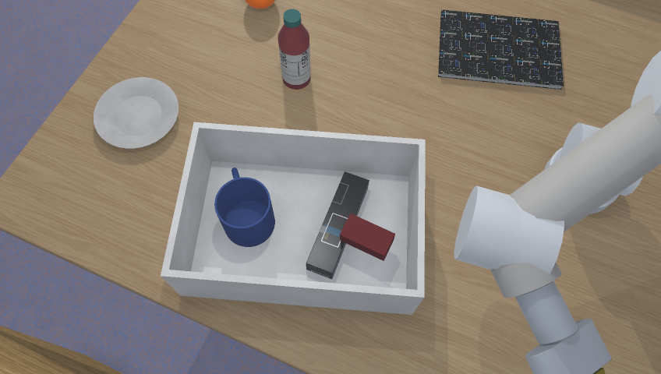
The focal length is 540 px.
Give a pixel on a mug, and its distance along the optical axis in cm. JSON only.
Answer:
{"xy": [245, 210], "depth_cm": 94.3}

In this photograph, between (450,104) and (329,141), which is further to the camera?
(450,104)

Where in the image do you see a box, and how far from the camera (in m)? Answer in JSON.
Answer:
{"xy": [334, 224], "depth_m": 0.900}

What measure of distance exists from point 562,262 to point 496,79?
376mm

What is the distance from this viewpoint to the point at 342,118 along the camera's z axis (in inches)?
40.67

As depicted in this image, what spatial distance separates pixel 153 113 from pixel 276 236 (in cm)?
34.7

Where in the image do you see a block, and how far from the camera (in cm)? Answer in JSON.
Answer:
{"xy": [367, 237], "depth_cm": 84.9}

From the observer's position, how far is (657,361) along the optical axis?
85.2cm

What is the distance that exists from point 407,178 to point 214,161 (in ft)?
1.157

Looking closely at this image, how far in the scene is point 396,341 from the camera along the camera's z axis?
33.84 inches

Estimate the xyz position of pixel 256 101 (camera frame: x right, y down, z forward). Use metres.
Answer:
(-0.144, -0.166, 1.047)

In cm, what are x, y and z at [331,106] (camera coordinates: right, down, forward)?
(0.2, -15.6, 104.5)

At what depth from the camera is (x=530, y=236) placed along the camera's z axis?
63.3cm

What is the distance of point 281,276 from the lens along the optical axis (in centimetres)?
89.8

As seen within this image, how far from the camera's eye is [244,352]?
5.152 ft

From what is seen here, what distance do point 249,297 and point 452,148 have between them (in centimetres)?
46.1

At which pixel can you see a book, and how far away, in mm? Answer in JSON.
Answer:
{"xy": [500, 49], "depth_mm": 1094}

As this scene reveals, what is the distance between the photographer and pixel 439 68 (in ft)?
3.557

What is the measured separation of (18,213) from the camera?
943 millimetres

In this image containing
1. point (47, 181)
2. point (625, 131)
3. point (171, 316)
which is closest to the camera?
point (625, 131)

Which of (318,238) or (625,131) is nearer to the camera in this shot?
(625,131)
